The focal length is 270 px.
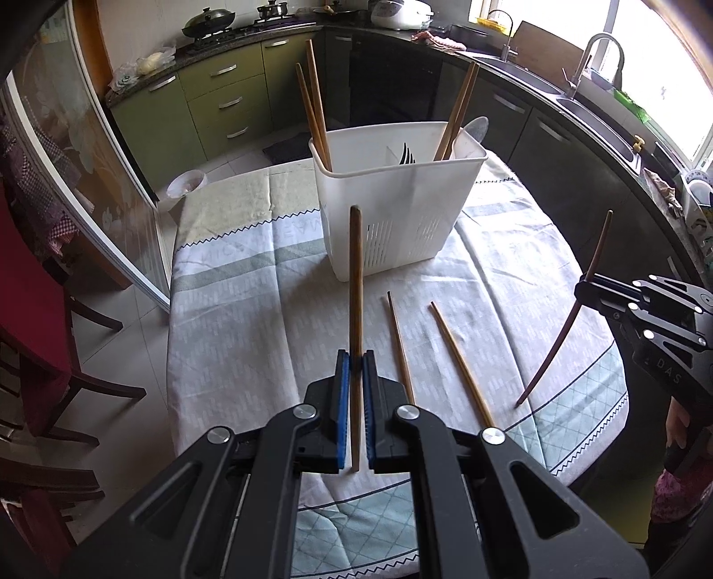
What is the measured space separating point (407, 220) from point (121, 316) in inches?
57.39

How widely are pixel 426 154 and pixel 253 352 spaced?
26.7 centimetres

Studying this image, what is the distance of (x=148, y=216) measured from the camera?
1116 millimetres

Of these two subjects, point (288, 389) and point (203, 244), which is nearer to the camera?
point (288, 389)

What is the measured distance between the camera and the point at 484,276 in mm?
322

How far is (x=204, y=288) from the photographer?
30.5 cm

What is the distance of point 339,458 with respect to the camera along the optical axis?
0.066 meters

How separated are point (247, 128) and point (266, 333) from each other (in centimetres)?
163.1

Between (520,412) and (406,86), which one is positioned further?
(406,86)

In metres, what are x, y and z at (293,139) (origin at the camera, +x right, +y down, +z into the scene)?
(-0.397, -1.004, 1.573)

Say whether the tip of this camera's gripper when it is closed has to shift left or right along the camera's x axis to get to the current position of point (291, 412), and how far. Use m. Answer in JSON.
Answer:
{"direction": "left", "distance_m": 0.019}

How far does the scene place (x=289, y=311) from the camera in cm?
29.5

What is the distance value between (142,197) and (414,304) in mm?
1595

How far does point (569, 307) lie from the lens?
30.6cm

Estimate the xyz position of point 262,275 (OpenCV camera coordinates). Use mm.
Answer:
(-110, -20, 314)

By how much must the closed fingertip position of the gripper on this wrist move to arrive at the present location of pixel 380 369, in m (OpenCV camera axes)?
(0.027, 0.044, 0.140)

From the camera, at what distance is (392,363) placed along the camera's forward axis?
27.2 centimetres

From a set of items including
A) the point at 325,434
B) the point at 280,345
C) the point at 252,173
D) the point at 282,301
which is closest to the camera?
the point at 325,434

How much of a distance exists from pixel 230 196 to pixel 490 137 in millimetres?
920

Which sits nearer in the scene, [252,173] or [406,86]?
[252,173]

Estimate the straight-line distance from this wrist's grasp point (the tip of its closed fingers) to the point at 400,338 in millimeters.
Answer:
160

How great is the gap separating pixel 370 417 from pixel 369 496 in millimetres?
199

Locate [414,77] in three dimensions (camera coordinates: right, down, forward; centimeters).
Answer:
(25.6, -91.9, 88.8)

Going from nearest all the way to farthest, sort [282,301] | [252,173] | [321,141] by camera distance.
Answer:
[321,141] → [282,301] → [252,173]

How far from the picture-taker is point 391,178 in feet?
0.606

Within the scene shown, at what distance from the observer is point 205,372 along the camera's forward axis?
10.17 inches

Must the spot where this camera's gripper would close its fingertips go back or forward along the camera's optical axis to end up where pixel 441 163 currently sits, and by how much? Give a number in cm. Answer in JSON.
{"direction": "forward", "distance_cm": 5.4}
